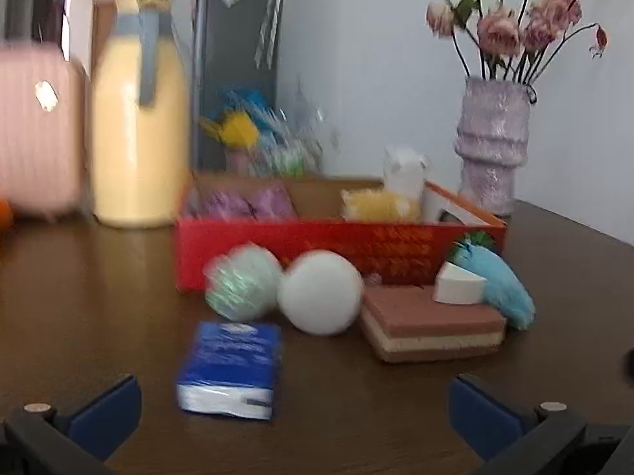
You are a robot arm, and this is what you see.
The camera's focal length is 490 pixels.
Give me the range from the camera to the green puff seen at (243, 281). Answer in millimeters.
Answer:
Roughly 379 millimeters.
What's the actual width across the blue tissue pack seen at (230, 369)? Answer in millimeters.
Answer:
Around 59 millimeters across.
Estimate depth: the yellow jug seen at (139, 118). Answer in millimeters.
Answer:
Estimated at 581 millimeters.
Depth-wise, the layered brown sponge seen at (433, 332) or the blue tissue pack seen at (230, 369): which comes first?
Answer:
It looks like the blue tissue pack is nearer.
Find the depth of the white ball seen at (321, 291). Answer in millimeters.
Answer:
Depth: 364 millimeters.
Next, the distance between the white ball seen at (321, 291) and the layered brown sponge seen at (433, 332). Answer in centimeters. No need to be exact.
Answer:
It comes to 9 centimeters.
